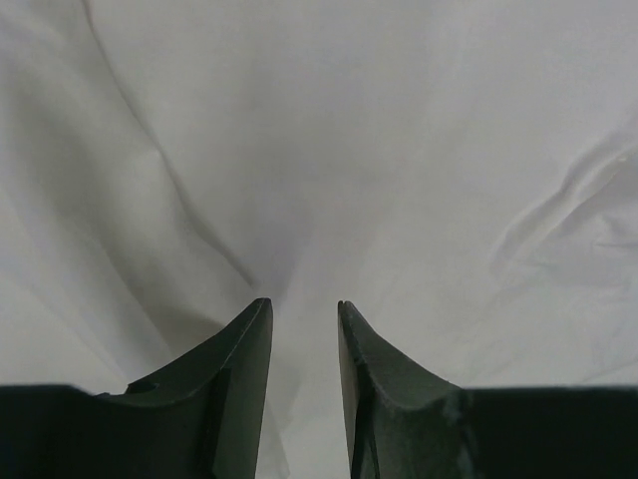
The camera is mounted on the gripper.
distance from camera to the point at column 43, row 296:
0.170 meters
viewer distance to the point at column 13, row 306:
0.169 meters
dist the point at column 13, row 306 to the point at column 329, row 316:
0.145 meters
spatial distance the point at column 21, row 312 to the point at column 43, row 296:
0.013 meters
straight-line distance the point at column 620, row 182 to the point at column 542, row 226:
0.050 meters
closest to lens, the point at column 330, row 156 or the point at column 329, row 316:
the point at column 330, row 156
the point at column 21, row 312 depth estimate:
0.171 meters
